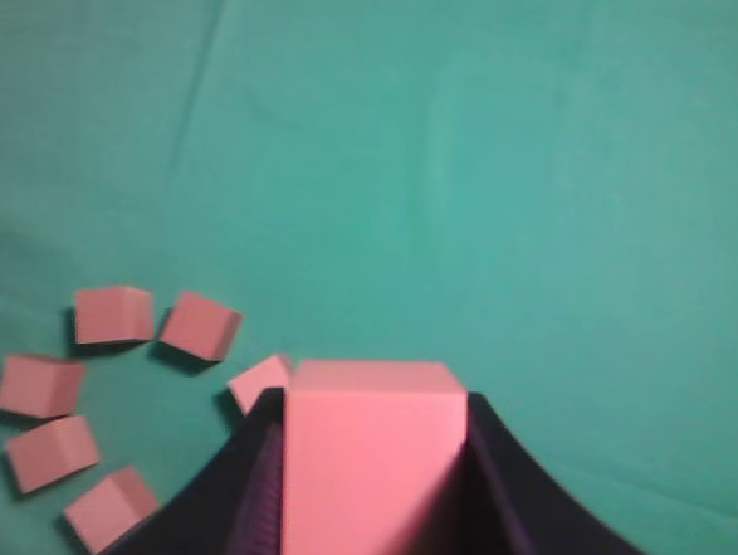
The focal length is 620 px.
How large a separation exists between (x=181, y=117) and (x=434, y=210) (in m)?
0.178

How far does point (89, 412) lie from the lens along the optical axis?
0.380 meters

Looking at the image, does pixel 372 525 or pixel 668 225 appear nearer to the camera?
pixel 372 525

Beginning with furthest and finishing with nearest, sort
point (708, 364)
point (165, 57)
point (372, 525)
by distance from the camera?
point (165, 57) > point (708, 364) > point (372, 525)

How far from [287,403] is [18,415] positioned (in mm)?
346

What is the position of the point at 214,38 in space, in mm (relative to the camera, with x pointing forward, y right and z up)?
(412, -104, 161)

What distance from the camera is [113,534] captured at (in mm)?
339

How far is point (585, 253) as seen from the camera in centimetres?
37.3

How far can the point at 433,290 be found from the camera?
375 mm

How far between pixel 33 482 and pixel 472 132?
0.325 m

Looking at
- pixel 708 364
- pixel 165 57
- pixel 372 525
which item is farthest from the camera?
pixel 165 57

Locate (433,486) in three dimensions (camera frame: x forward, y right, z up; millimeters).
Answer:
(103, 11, -34)

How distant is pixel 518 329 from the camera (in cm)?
36.9

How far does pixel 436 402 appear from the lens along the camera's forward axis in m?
0.104

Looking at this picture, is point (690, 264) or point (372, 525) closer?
point (372, 525)

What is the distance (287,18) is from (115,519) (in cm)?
32.1

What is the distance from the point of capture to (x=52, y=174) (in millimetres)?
408

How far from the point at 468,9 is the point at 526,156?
0.107 m

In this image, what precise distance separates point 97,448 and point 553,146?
33.3 centimetres

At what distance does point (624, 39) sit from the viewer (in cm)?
39.3

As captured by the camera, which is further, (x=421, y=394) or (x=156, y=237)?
(x=156, y=237)

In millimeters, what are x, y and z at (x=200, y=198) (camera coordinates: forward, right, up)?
(395, -108, 51)

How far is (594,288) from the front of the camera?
0.370 m
